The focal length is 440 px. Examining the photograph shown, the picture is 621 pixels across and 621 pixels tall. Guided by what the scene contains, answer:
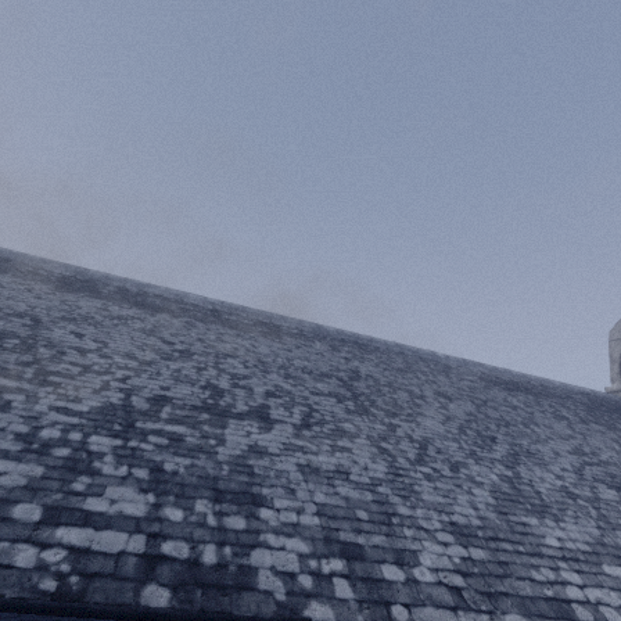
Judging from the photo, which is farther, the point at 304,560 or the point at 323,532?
the point at 323,532

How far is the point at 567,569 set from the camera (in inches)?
300

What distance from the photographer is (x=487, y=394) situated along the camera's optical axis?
13.4 meters

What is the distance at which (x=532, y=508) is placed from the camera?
29.1 feet

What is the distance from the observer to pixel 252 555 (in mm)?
5692

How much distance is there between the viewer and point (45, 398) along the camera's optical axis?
709 cm

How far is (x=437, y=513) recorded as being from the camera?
7.74 m

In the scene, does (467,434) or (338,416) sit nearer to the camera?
(338,416)

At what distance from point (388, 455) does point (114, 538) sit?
5.40 meters

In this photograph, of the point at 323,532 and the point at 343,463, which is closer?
the point at 323,532

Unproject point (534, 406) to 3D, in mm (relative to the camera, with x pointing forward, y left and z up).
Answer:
(13638, -6693, -3007)

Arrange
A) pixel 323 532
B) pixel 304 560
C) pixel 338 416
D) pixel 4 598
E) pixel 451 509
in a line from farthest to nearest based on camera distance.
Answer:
pixel 338 416 → pixel 451 509 → pixel 323 532 → pixel 304 560 → pixel 4 598

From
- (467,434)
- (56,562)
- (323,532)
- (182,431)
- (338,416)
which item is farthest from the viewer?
(467,434)

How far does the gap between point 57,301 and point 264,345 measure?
5167 mm

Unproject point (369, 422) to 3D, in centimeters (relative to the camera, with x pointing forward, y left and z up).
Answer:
(975, -128, -254)

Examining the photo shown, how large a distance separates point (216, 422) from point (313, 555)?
300 centimetres

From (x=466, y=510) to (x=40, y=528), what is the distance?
6.96 meters

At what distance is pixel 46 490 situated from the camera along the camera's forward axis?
18.0 ft

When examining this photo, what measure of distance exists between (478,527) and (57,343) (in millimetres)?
8823

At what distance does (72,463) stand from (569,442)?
1204 centimetres

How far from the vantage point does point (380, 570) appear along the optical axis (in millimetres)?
6206

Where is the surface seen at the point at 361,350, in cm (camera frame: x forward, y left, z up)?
(1352, -149, -129)

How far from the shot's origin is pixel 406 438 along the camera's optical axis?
9599 millimetres
